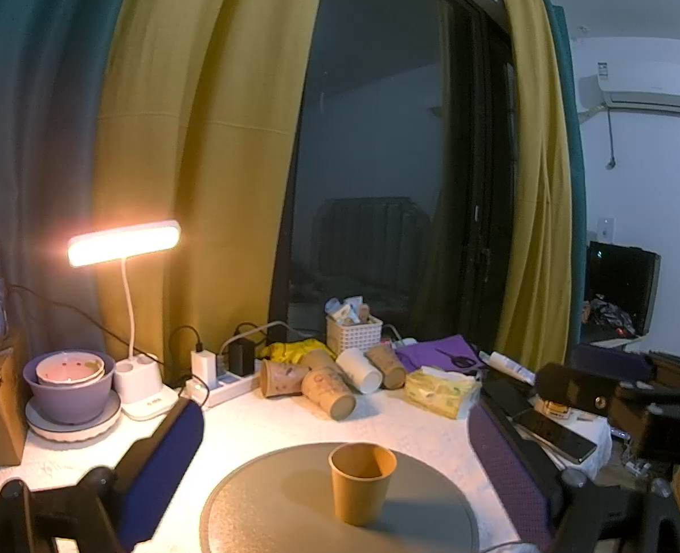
**Depth-wise, how much farther is point (511, 125) than point (249, 57) in mm? Leave out the unit.**
682

**Distance, point (58, 406) to point (511, 125) in mm? Leave out the unit.**
1618

**Give me the depth of point (439, 107). Give it in mm. Leave out the unit.**
1276

**Say how far point (231, 360) is from point (541, 299). Give it in mm. Leave out the unit.**
1093

**Straight-line distance, point (249, 57) to point (238, 320) in mm? Leave out the unit.**
509

**Point (238, 320): less than 1500mm from camera? Reply YES or NO.**
YES

**Report the depth value at point (541, 299). Give it in mm. Leave out the unit.**
1143

